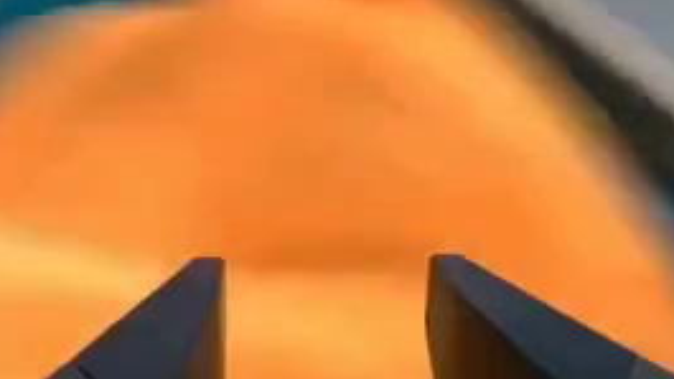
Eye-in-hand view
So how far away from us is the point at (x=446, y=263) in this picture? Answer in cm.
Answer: 10.4cm, roughly.
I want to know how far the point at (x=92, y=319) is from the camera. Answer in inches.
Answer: It's 6.2in away.
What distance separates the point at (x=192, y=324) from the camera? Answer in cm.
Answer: It's about 8.2cm away.
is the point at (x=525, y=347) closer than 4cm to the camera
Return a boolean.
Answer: false
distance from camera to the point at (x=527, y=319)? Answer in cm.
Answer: Approximately 8.7cm.
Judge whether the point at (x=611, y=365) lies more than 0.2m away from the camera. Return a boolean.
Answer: false
